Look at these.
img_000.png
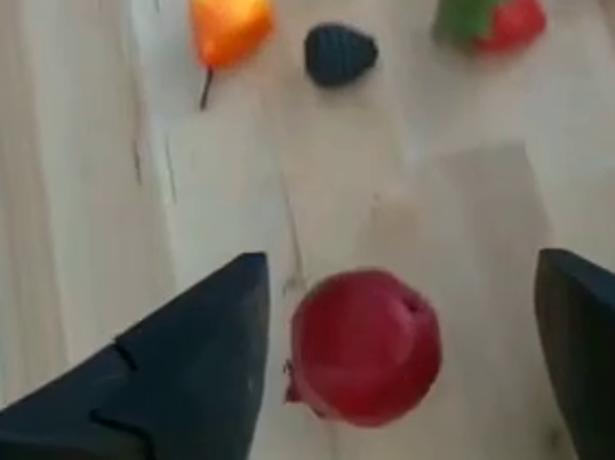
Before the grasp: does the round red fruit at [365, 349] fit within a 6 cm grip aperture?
Yes.
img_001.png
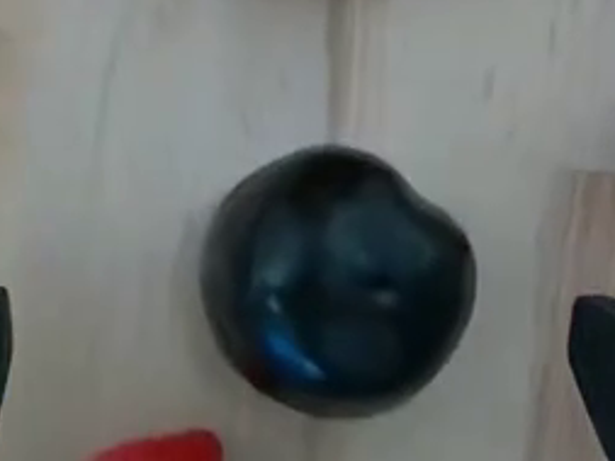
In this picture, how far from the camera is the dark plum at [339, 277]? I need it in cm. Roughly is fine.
It's about 15 cm away.
